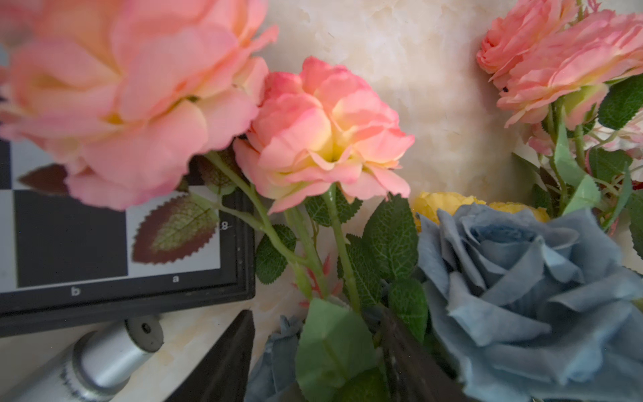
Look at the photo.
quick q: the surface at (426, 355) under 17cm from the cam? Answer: yes
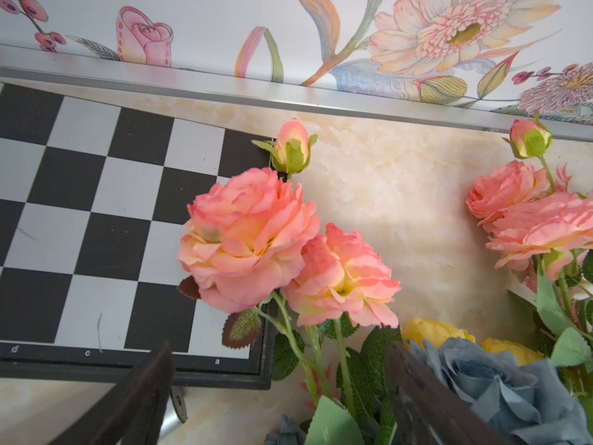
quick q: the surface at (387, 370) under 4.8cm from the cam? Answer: no
